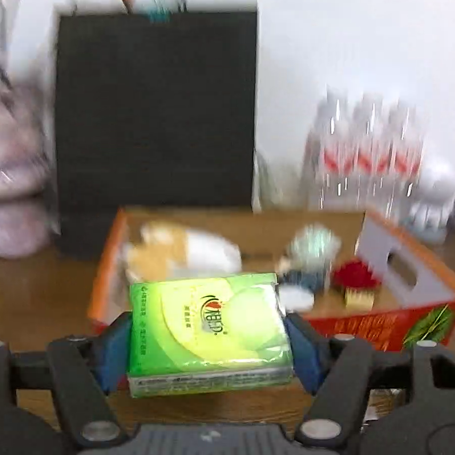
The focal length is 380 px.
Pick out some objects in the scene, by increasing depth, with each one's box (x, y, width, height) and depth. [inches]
1. yellow and white plush toy: [124, 222, 117, 61], 16.3 in
2. dark red flower: [332, 259, 49, 30], 16.4 in
3. black paper bag: [55, 8, 202, 250], 17.1 in
4. clear plastic water bottle: [301, 88, 54, 122], 20.8 in
5. clear plastic water bottle: [352, 92, 38, 117], 21.0 in
6. clear plastic water bottle: [385, 99, 39, 122], 21.2 in

